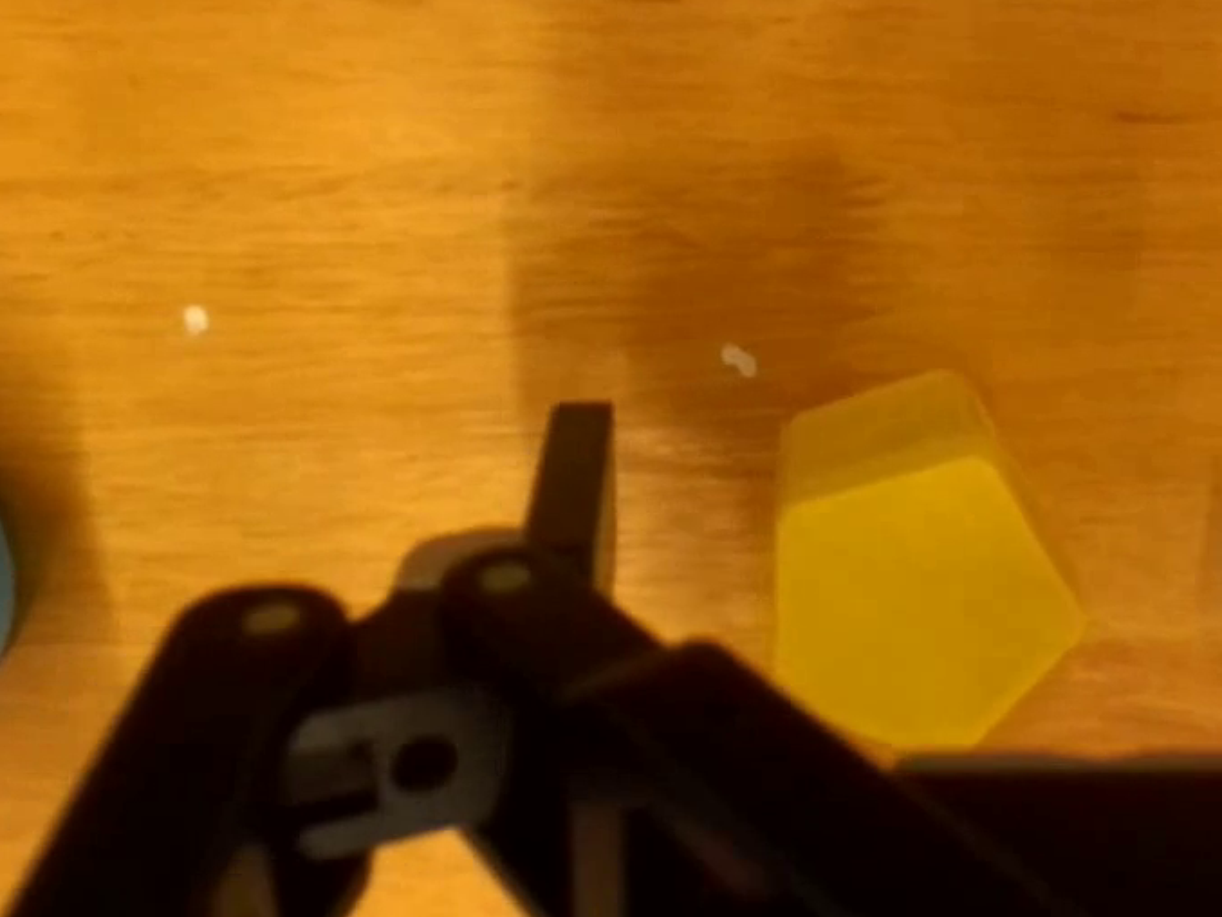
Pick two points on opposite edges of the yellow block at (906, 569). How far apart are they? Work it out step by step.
True size ≈ 3.0 cm
Edges: (772, 634), (1024, 513)
Size in the image = √((1024 - 772)² + (634 - 513)²) = 280 px
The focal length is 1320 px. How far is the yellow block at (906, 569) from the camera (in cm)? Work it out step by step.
Distance = focal length · true size / size in the image = 1320 · 3.0 / 280 = 14.1 cm
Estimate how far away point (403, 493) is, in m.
0.197
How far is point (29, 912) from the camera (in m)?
0.080
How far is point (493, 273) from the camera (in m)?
0.188
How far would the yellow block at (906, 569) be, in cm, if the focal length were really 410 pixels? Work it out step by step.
Distance = focal length · true size / size in the image = 410 · 3.0 / 280 = 4.4 cm
